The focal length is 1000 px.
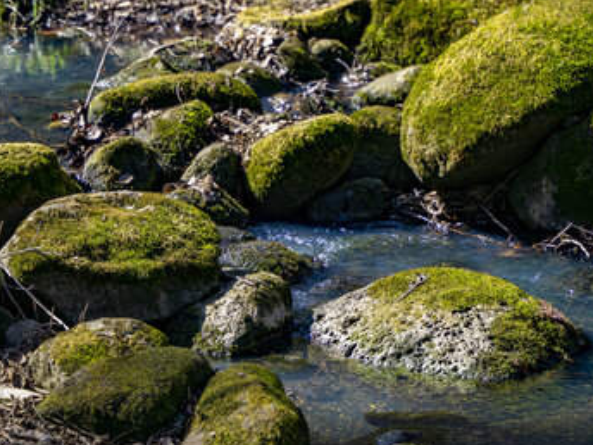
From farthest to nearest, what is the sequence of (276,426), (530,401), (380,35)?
(380,35)
(530,401)
(276,426)

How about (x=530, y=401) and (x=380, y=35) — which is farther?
(x=380, y=35)

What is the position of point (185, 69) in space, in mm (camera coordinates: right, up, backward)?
(-1254, 1718, -11377)

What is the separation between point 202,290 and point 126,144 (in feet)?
7.22

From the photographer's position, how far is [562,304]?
22.5 ft

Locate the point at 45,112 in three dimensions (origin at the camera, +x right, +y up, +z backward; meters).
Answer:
(-2.71, 1.18, -10.87)

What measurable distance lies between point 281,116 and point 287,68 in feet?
5.54

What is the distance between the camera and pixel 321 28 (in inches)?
469

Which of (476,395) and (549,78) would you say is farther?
(549,78)

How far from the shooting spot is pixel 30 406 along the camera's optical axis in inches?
198

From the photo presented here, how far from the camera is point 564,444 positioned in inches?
195

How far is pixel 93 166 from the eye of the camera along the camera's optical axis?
8.30m

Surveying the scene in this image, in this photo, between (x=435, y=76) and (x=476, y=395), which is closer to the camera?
(x=476, y=395)

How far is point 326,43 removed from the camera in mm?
11517

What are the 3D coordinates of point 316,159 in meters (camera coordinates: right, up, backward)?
(0.17, 0.52, -8.40)

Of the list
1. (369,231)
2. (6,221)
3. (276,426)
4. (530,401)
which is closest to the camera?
(276,426)

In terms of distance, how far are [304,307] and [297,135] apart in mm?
2049

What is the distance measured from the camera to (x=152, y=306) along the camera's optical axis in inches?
252

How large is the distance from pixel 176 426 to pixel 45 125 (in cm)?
627

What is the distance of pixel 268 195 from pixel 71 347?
333 centimetres

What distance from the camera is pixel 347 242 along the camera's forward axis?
8155mm

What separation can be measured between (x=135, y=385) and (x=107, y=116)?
17.3 feet

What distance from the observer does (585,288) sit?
715 centimetres
